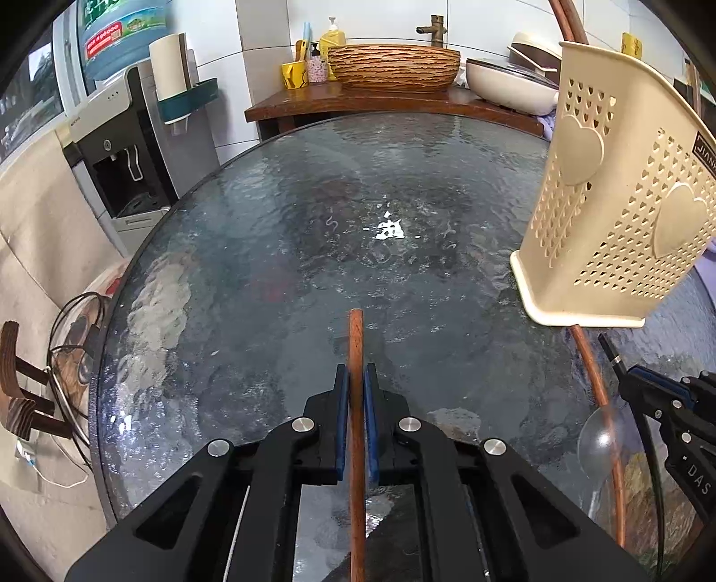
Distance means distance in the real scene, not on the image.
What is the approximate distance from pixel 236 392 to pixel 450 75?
32.85 inches

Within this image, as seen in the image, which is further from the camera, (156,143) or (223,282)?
(156,143)

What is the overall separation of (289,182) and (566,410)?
0.30m

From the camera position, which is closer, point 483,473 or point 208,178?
point 483,473

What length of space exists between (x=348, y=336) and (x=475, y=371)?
70mm

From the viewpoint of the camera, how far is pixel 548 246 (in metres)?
0.12

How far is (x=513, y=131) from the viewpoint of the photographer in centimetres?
39.3

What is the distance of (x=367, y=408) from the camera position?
91mm

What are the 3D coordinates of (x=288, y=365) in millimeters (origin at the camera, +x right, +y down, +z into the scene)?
(-36, 34, 138)

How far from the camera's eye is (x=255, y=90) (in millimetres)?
584

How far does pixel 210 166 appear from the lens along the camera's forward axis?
71.3cm

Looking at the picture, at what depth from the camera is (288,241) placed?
197mm

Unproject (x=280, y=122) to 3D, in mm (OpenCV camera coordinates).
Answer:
(-210, -484, 611)

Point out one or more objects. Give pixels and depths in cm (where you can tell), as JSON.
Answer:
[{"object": "reddish-brown wooden chopstick", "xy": [356, 331], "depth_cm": 13.6}, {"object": "woven brown bowl", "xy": [394, 65]}, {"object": "water dispenser", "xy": [125, 148]}]

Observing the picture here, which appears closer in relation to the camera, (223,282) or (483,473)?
(483,473)

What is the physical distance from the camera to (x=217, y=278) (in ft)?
0.59

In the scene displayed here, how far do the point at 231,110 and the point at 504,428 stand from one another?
0.91 m

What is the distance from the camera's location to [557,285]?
121 mm
